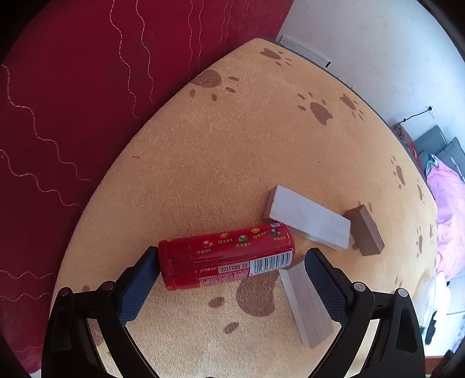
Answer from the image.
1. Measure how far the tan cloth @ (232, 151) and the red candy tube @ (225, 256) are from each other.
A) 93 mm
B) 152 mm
A)
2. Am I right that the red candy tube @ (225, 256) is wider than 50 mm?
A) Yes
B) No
B)
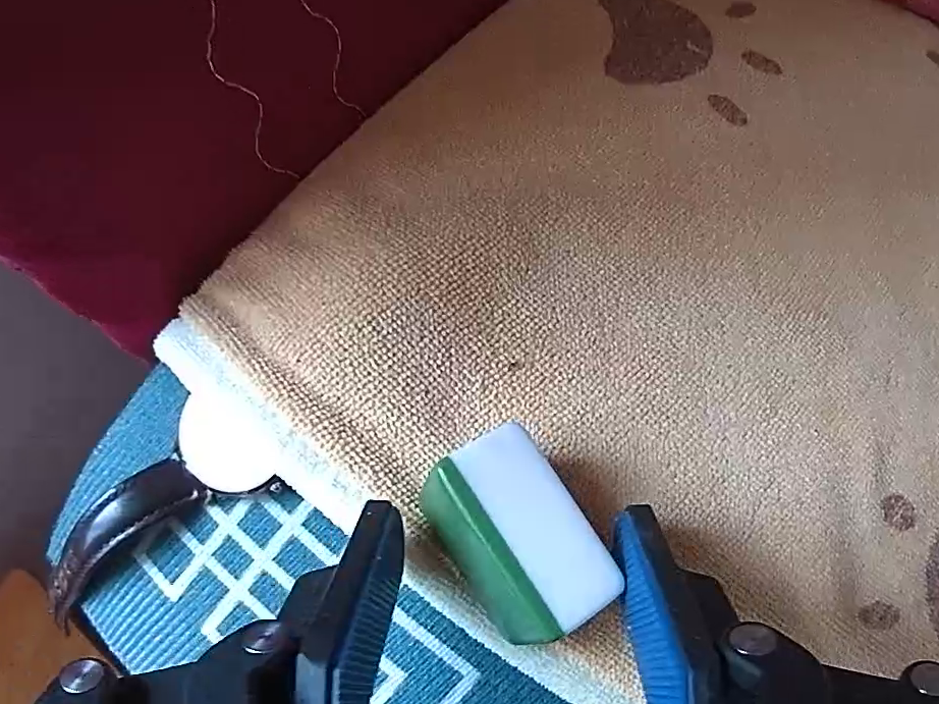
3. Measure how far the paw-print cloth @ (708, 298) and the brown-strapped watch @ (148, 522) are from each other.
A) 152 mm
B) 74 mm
A)
